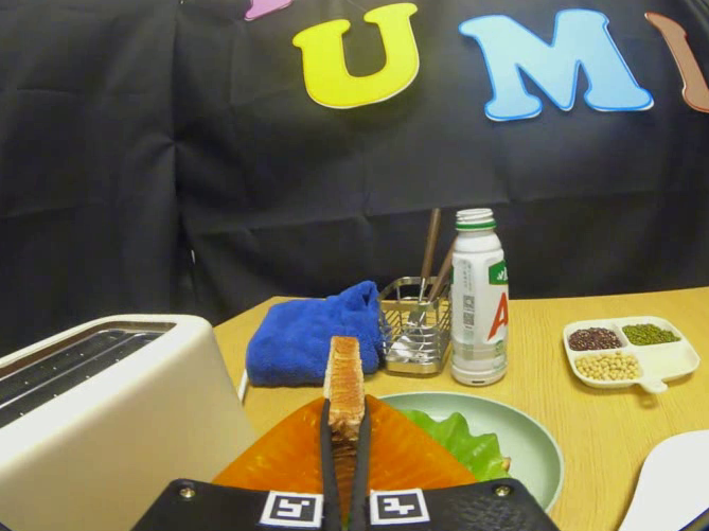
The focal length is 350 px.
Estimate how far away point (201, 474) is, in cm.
13.6
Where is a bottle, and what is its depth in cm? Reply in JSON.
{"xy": [479, 298], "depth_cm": 31.5}
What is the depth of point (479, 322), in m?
0.319
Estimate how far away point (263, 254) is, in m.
0.886
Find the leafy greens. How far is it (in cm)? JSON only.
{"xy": [460, 441], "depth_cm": 21.3}
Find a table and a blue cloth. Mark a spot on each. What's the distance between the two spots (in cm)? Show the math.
Table: pixel (595, 388), depth ≈ 26.8 cm
Blue cloth: pixel (306, 346), depth ≈ 38.8 cm
Difference in the image plane ≈ 30.3 cm
Depth difference = 38.8 − 26.8 = 12.0 cm
Straight-line distance = √(difference in the image plane² + depth difference²) = √(30.3² + 12.0²) = 32.6 cm
